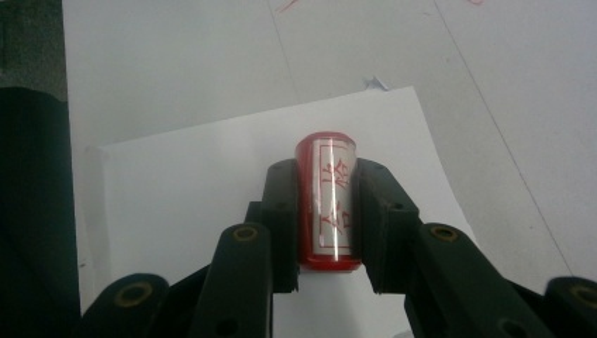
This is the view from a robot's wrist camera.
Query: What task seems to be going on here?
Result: Gripping a small object over paper, perhaps to stamp it
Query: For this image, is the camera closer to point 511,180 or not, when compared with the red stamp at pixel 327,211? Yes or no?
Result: No.
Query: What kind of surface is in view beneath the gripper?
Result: It is a pale, flat surface with a sheet of white paper on it.
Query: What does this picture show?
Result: A black gripper holds a small red cylinder with a pale label and red writing, above a sheet of white paper.
